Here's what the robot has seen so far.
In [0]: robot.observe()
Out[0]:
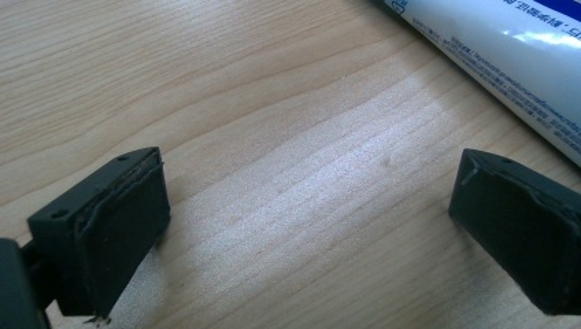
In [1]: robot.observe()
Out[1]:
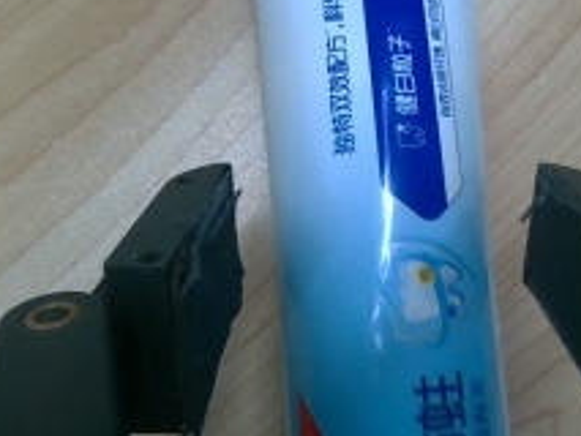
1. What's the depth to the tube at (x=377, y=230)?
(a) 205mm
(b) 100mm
b
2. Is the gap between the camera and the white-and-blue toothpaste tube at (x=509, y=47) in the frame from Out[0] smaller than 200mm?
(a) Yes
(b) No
a
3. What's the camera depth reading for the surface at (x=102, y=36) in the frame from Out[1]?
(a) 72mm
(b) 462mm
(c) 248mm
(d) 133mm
d
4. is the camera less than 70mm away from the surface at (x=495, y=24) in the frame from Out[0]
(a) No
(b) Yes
a
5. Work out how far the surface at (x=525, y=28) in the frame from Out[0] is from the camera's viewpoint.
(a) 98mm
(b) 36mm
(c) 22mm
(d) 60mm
a
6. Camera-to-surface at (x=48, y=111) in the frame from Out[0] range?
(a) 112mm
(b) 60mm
a
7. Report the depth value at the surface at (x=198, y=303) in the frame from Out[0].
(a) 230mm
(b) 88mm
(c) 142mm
b
